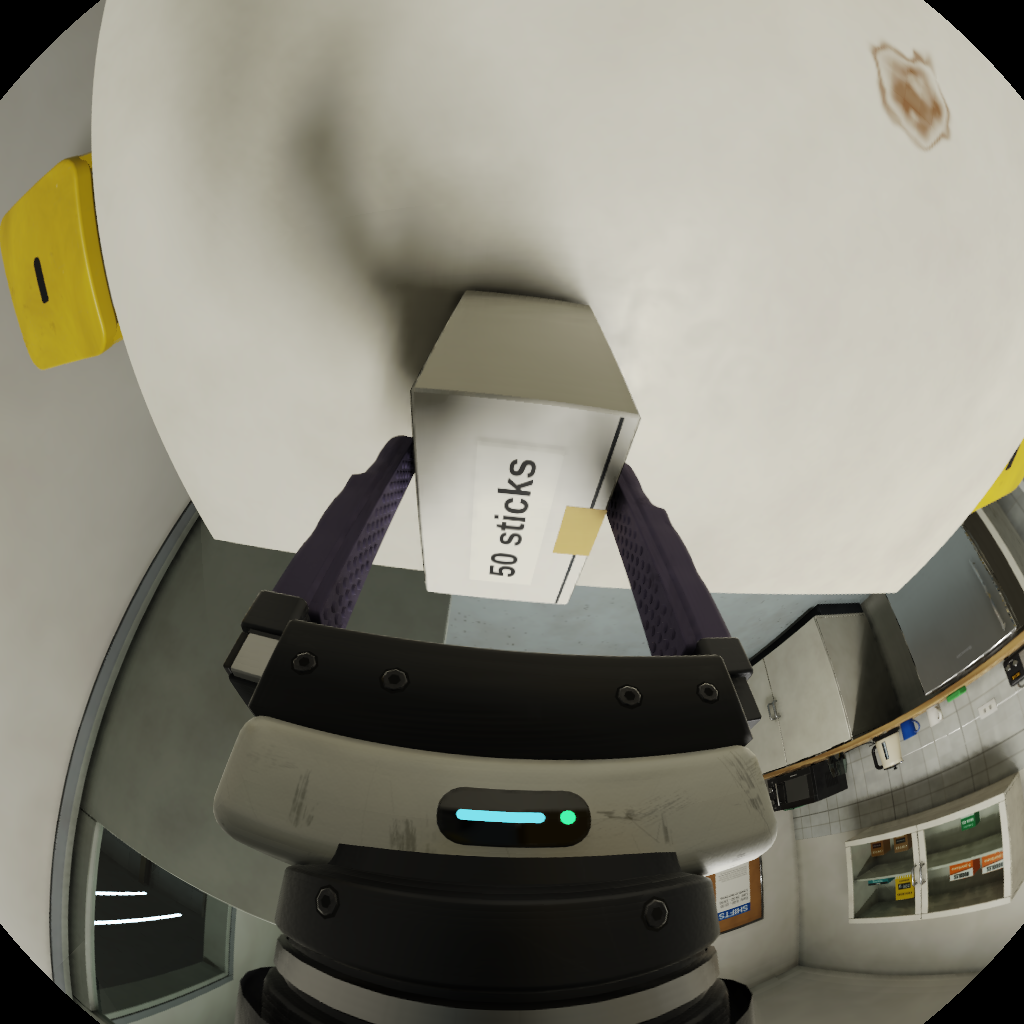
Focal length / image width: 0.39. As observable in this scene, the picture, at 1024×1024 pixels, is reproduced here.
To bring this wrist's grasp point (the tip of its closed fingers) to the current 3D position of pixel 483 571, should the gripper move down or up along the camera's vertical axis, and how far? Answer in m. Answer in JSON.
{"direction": "down", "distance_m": 0.046}

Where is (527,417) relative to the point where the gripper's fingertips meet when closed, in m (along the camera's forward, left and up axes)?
(-0.051, -0.006, 0.008)

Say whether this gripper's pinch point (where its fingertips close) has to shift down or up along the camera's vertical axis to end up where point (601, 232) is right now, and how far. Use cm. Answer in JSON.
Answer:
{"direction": "up", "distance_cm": 12.5}

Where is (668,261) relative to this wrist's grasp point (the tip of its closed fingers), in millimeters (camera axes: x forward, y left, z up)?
(7, -86, 116)

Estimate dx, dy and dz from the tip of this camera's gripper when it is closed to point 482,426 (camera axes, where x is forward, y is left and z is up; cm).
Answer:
(-4.8, 0.8, 0.6)

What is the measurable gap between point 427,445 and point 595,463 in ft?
0.181

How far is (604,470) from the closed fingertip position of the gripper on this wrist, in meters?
0.049

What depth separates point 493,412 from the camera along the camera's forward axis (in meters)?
0.116

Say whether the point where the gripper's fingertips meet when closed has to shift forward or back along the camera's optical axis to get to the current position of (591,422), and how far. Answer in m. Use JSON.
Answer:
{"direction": "back", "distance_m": 0.050}

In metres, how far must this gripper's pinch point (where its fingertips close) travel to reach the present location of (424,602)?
0.823

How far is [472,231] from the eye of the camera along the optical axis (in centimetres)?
16.9

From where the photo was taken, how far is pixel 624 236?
0.167 metres

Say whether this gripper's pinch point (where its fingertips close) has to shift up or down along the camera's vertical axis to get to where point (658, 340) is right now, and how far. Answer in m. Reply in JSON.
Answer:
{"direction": "up", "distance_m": 0.082}

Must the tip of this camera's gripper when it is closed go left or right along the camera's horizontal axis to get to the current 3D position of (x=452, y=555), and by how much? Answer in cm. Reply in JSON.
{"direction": "left", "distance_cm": 2.4}

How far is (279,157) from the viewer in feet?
0.414

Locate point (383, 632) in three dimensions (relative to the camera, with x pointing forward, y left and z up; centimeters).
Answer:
(85.9, 29.8, -28.0)

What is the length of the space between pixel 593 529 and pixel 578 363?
0.063 metres

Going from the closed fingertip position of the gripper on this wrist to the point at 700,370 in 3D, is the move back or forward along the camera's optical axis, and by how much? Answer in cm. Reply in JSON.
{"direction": "forward", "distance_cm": 5.3}

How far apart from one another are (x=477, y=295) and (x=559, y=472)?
12.0 centimetres

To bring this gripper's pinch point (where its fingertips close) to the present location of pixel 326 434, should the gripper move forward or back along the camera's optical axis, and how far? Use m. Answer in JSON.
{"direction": "forward", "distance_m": 0.100}
